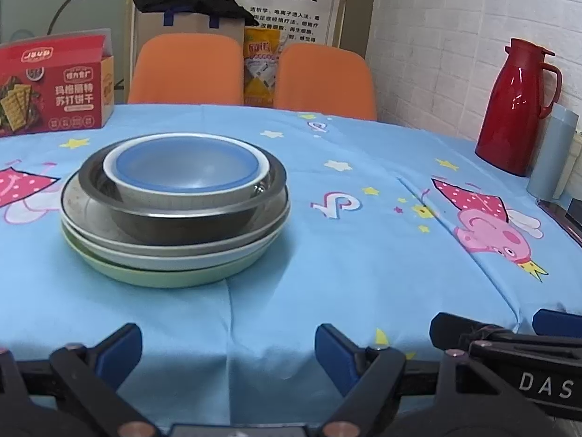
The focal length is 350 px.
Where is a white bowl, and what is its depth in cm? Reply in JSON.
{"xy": [184, 170], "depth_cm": 27.6}
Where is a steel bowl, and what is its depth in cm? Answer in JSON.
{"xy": [158, 227], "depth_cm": 19.5}
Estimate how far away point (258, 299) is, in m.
0.223
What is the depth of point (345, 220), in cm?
32.1
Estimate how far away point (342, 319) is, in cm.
21.3
